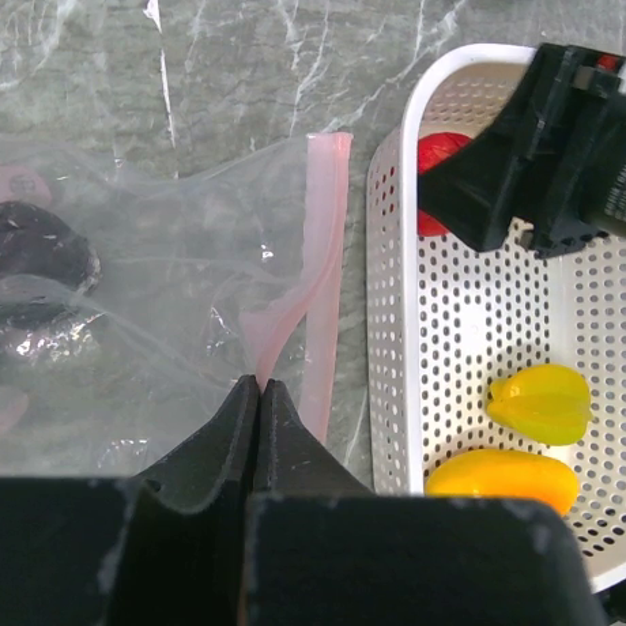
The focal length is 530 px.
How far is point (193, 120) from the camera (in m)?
0.34
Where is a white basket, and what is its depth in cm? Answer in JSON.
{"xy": [381, 283], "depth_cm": 34.2}
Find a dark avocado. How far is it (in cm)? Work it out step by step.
Location: (19, 249)
Edges: (21, 274), (28, 205)
Span in pixels = sqrt((28 - 21)**2 + (274 - 205)**2) = 69 px
Physical span ~ 4.0 cm
Distance from the camera = focal length * physical span / span in pixels = 530 * 4.0 / 69 = 30.7 cm
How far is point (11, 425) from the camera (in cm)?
30.0
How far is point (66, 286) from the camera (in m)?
0.31
